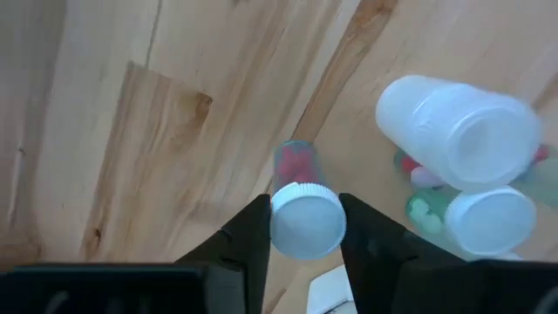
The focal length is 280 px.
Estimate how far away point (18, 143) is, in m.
0.16
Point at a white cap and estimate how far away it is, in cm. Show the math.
Position in the image: (309, 219)
Edge pixels: (307, 259), (309, 183)
Apparent size = √((309 - 307)² + (259 - 183)²) = 76 px
Actual size ≈ 2.5 cm
Depth = focal length · actual size / apparent size = 280 · 2.5 / 76 = 9.2 cm
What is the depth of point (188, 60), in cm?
14.4
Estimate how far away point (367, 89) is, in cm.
15.1
